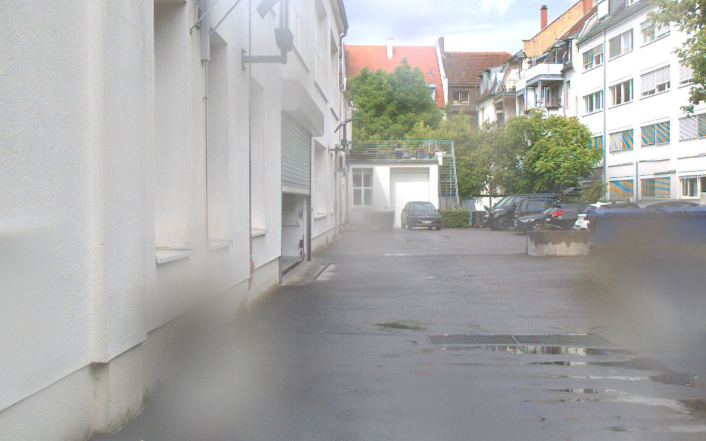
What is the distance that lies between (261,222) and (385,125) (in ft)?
217

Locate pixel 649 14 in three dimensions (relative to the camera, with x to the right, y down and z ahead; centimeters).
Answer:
(419, -277, 1171)

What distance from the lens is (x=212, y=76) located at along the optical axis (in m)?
9.82

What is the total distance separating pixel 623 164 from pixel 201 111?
49.8 metres

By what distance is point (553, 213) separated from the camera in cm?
3521

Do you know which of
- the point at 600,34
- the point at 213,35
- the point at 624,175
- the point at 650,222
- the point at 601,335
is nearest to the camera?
the point at 213,35

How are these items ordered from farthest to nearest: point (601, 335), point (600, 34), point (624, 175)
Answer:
1. point (600, 34)
2. point (624, 175)
3. point (601, 335)

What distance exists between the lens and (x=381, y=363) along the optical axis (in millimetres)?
8365

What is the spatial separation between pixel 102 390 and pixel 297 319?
6.20 meters

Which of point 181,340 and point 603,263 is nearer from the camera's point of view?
point 181,340

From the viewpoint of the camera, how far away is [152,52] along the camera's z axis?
6.64 m

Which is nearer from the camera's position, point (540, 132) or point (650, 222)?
point (650, 222)

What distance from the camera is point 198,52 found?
8376mm

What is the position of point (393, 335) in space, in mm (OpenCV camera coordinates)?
(502, 1357, 10359)

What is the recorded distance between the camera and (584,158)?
5421 centimetres

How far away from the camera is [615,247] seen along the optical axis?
14.0 metres

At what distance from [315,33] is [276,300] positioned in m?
14.5

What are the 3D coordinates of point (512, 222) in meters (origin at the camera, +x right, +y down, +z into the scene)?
(8.37, 0.10, 43.80)

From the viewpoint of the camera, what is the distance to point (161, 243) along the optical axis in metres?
7.95

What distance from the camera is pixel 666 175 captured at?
48039 mm

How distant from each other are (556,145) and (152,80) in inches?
2073

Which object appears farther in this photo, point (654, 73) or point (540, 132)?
point (540, 132)

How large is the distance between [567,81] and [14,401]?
6463 cm
